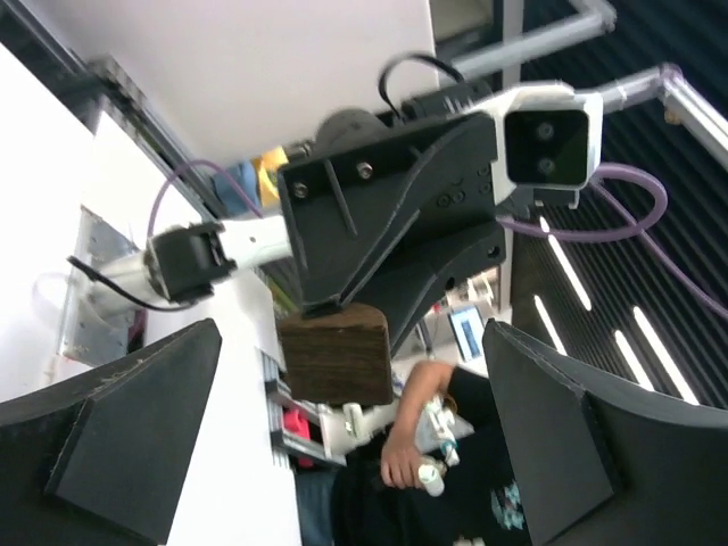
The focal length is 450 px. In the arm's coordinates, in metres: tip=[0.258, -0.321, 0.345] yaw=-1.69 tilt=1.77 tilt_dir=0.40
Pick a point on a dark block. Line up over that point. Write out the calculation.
Dark block: at (336, 353)
Going straight down, the gripper lands at: (348, 329)
Offset right in the image ≈ 0.002 m
Offset up in the image ≈ -0.009 m
Image right, in the arm's axes = (cos(yaw), sin(yaw)) = (cos(-1.69), sin(-1.69)) = (-0.119, -0.993)
Image up, in the arm's axes = (-sin(yaw), cos(yaw)) = (0.993, -0.119)
Move = offset right · image right + offset up · image up = 0.002 · (-0.119, -0.993) + (-0.009) · (0.993, -0.119) = (-0.009, -0.001) m
Goal = tip + move = (0.258, -0.321) + (-0.009, -0.001) = (0.249, -0.322) m
Length of the move = √((-0.009)² + (-0.001)²) = 0.009 m
Lined up before moving (within 0.02 m)? 0.009 < 0.02, so yes
